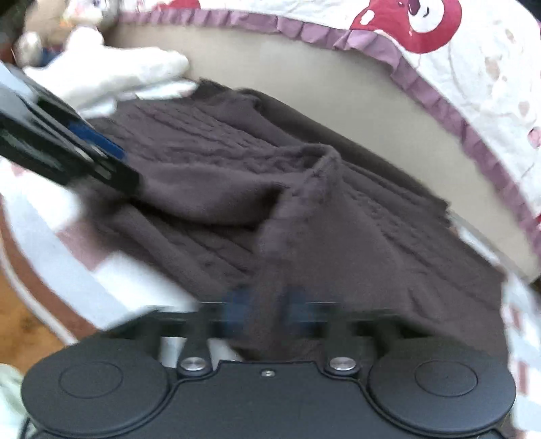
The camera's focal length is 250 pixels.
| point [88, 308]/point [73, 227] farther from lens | point [73, 227] |
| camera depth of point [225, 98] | 391mm |
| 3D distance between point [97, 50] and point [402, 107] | 768mm |
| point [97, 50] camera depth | 427mm |
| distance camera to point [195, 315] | 83mm |
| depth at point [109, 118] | 306mm |
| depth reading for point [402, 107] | 383mm |
